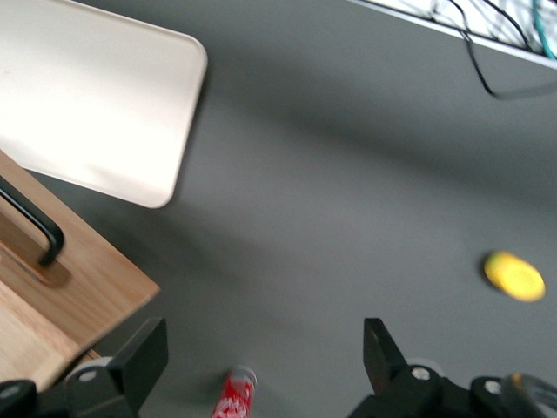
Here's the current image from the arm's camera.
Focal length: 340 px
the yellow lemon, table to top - 0.050 meters.
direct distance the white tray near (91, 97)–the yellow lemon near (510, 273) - 0.686 meters.
